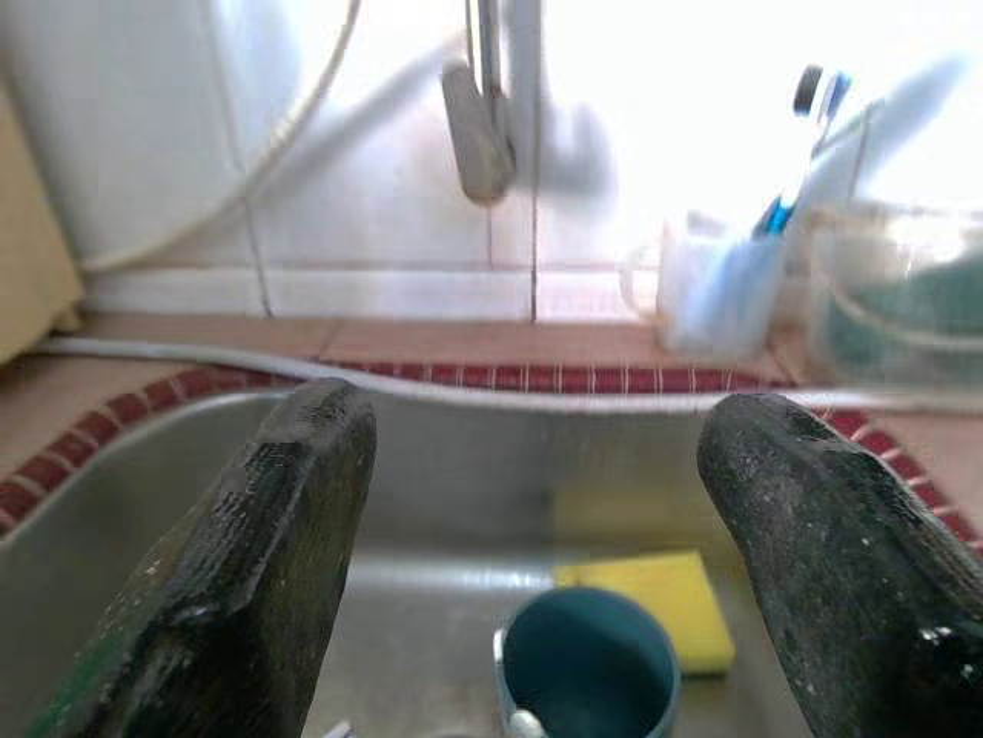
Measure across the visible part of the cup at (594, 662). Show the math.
True span ≈ 8.1 cm
Opposite edges: (495, 662), (678, 662)
Span in the image = 678 − 495 = 183 px
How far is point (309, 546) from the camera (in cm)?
6.9
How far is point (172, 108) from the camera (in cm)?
38.1
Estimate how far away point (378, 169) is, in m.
0.391
